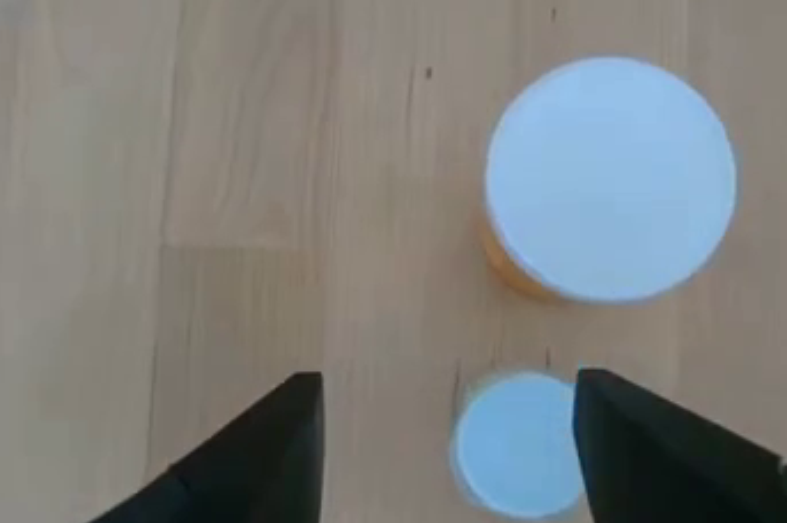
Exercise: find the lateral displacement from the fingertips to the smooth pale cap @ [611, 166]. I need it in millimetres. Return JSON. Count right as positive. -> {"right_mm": 28}
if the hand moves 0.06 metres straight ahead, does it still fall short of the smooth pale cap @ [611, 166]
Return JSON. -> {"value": false}
